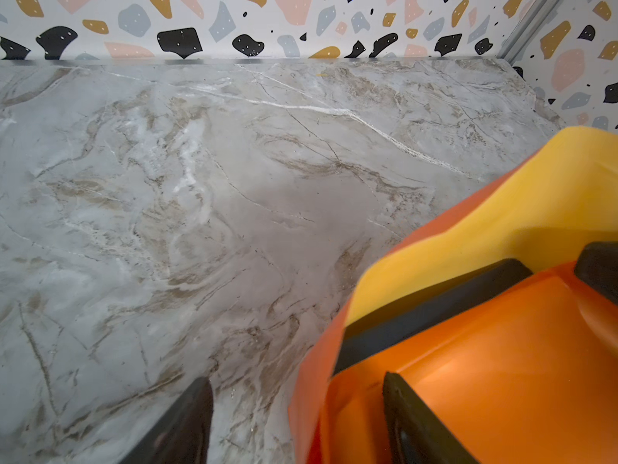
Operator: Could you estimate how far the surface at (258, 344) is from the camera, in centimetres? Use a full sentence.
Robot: The estimated depth of the surface at (258, 344) from the camera is 21.3 cm.
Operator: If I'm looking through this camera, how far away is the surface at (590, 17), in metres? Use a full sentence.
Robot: In camera coordinates, the surface at (590, 17) has a depth of 0.495 m.
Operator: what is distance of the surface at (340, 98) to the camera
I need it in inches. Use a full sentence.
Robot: In camera coordinates, the surface at (340, 98) has a depth of 15.5 in.
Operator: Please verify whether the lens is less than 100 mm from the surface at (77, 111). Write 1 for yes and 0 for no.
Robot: 0
